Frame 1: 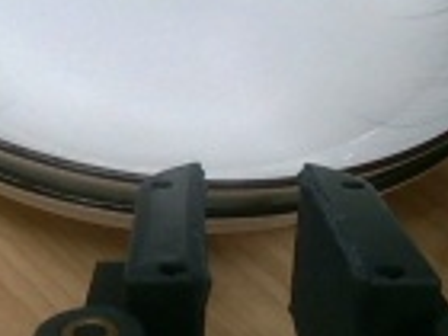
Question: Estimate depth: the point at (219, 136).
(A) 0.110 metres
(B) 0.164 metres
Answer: B

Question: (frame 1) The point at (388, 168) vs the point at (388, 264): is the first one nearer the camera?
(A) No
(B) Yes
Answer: A

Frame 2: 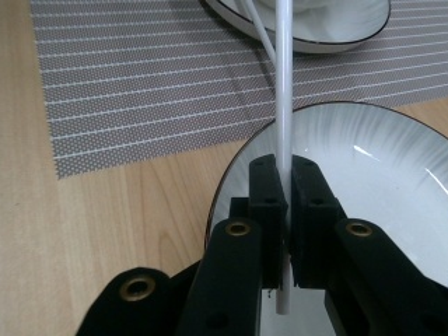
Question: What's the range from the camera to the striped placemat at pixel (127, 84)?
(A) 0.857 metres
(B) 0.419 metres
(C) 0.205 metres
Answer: C

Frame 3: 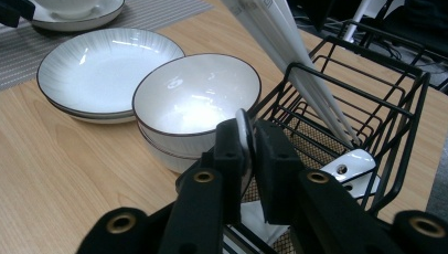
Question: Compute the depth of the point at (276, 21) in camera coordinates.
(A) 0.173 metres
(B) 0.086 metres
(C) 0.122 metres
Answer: C

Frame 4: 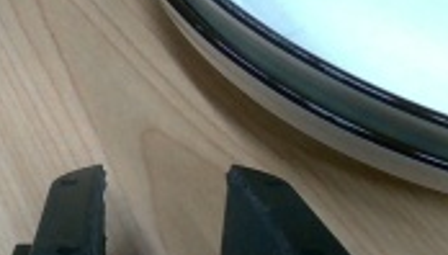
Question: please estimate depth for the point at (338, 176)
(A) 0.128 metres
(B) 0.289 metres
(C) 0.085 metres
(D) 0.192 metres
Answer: A

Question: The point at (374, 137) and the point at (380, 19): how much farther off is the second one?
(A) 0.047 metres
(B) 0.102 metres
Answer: A

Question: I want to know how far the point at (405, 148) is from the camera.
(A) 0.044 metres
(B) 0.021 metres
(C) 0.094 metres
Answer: C

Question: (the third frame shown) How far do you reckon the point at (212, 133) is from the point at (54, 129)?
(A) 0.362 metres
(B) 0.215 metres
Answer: B

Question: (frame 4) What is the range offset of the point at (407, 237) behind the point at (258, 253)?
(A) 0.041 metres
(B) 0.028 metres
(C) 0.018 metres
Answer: A

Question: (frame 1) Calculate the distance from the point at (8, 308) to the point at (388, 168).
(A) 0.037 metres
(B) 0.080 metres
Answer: B

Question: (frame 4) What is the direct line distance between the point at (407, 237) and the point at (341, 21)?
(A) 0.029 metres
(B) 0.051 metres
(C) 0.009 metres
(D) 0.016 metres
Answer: B

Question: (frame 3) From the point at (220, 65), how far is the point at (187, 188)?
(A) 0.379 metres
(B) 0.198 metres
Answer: B

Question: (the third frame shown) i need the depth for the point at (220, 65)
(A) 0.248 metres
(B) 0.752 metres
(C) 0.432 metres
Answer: A

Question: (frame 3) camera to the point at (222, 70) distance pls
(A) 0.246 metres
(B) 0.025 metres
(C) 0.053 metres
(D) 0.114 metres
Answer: A

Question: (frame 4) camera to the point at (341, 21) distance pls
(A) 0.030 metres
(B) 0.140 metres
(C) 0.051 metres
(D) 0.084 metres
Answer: B

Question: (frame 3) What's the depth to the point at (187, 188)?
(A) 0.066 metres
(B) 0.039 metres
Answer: A

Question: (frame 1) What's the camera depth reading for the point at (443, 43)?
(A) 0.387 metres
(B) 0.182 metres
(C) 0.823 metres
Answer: B

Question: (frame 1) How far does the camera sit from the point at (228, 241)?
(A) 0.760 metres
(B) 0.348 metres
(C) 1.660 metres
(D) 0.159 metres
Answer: D

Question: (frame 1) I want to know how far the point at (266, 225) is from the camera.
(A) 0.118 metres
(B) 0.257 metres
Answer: A

